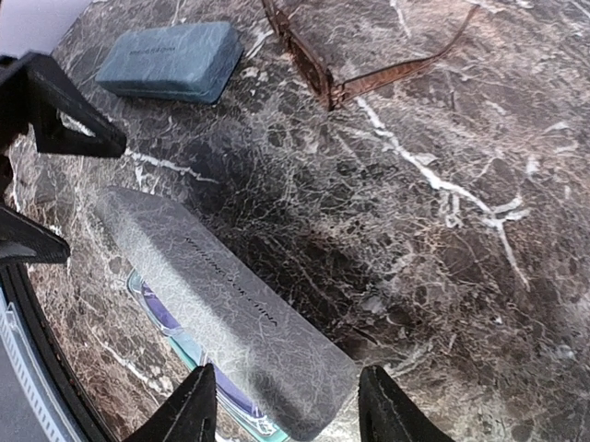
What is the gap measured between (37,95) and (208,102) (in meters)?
0.141

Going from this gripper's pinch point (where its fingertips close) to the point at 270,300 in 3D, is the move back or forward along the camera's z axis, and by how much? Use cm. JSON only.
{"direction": "forward", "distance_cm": 6.0}

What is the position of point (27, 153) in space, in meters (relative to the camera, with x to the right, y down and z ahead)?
(-0.392, -0.103, 0.359)

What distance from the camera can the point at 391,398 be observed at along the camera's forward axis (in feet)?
0.233

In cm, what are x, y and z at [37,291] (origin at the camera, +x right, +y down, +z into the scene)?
(-29.1, 8.2, 28.4)

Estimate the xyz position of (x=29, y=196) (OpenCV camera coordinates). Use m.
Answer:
(-0.348, -0.034, 0.330)

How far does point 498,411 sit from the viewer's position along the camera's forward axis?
0.137m

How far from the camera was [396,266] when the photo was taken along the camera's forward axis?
0.581 feet

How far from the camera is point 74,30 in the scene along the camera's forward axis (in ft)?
1.351

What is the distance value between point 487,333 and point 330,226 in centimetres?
11.8

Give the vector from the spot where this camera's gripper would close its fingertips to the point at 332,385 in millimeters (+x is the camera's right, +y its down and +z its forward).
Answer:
(18, 14, 21)

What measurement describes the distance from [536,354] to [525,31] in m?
0.242

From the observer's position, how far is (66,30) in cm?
42.9

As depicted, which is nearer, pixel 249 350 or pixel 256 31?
pixel 249 350

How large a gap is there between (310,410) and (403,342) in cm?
9.1

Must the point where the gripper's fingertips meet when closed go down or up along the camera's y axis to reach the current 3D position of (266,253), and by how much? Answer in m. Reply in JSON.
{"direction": "up", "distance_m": 0.031}

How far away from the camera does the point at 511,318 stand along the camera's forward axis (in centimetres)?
14.8

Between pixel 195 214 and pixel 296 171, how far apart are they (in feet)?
0.266

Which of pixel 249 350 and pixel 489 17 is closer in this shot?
pixel 249 350

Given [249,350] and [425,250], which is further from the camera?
[425,250]

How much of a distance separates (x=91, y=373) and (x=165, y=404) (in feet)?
0.796

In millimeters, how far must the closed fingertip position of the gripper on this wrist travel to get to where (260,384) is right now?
16

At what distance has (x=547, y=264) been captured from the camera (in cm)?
14.6

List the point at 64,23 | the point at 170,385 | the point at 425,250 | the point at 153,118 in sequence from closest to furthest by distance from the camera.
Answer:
the point at 425,250
the point at 170,385
the point at 153,118
the point at 64,23

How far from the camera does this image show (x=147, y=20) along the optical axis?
0.322m

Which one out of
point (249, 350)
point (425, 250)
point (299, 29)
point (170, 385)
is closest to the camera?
point (249, 350)

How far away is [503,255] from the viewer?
0.157 meters
